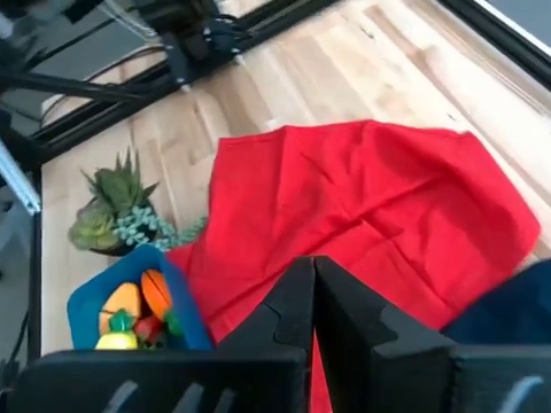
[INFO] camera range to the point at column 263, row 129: 56 cm
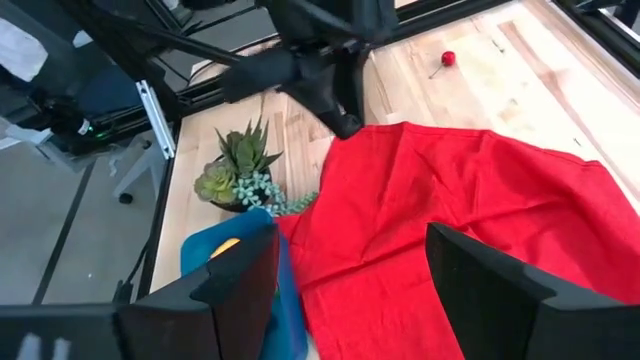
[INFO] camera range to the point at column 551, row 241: 35 cm
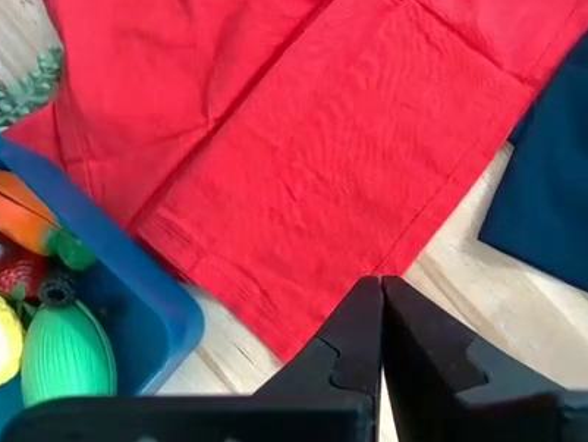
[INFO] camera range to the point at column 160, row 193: 31 cm
